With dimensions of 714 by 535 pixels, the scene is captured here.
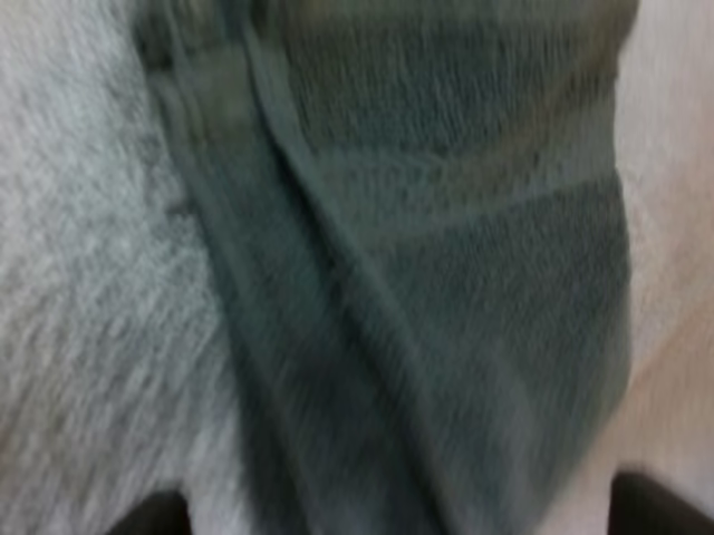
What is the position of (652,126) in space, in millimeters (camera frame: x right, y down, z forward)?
(113, -62, 278)

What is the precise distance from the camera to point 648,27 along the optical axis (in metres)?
0.267

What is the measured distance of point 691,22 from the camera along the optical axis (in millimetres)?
296

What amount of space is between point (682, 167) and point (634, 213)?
49 mm

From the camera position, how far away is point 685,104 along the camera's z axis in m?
0.299

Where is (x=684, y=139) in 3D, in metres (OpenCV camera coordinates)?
(0.137, -0.061, 0.302)

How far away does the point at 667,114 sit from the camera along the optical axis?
28.8 cm

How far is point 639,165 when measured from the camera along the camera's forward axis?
27.3cm

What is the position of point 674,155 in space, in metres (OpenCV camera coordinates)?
(0.130, -0.054, 0.296)

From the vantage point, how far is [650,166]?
11.03 inches

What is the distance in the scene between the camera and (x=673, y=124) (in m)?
0.293

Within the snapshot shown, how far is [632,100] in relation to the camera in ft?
0.865

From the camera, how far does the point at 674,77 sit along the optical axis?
0.289 metres
